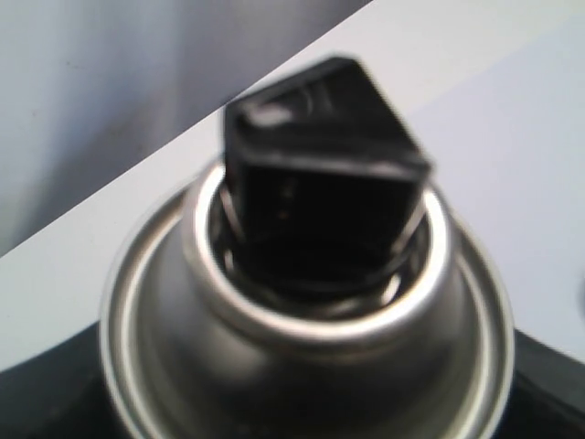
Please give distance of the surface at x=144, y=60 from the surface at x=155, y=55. ~1.5 cm
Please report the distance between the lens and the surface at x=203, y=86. ~60.8 cm
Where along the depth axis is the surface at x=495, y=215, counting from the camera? ~29.2 cm
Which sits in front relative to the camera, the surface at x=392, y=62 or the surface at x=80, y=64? The surface at x=392, y=62
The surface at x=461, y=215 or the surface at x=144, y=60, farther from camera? The surface at x=144, y=60
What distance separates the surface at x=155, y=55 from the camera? ~54.7 cm
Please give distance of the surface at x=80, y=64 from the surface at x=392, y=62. ~34.4 cm
